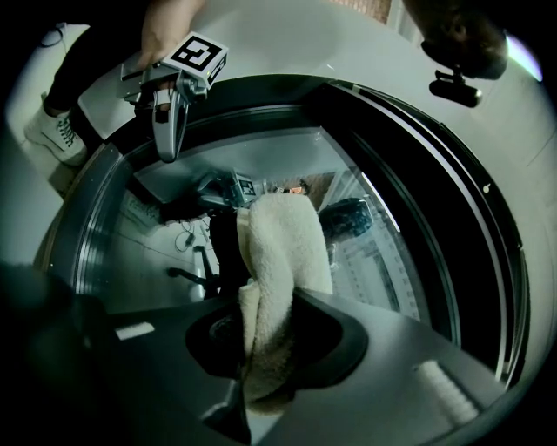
Q: Compared with point x=171, y=272, is the cloth at x=282, y=252 farther from the camera? Write 1 for yes and 0 for no.
A: 0
Q: Could you estimate how far point x=261, y=280 is from the camera (cm)?
A: 8.8 cm.
Q: I'm trying to tell which is farther from the camera, point x=286, y=300 or point x=218, y=145.
A: Point x=218, y=145 is deeper.
